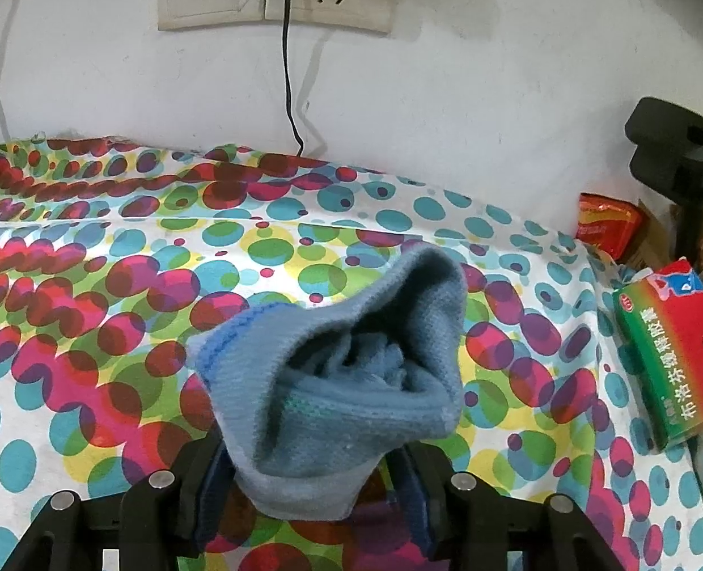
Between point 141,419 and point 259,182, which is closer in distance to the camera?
point 141,419

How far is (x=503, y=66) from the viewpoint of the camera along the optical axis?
0.195 m

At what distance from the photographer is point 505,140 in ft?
0.770

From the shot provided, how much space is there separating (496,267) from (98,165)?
12.96 inches

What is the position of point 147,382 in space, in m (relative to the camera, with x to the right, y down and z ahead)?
(-0.082, 0.038, 0.120)

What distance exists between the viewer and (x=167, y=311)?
147 mm

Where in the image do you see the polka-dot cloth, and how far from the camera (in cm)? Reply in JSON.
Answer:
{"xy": [32, 394], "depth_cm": 10.0}

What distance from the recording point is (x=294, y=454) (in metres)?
0.066

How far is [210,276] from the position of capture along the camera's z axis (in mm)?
166

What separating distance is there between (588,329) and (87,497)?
0.801 ft

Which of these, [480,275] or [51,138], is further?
[51,138]

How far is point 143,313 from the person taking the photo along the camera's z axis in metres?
0.143

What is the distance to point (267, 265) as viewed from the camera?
178mm

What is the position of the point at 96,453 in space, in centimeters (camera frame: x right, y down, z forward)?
(-9.5, 6.2, 9.3)

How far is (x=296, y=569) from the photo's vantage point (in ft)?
0.271

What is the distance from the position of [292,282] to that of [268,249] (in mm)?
29

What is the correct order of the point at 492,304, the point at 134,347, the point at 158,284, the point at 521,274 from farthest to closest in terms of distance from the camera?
the point at 521,274 > the point at 492,304 > the point at 158,284 > the point at 134,347

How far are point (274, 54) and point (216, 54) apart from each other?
0.045 meters
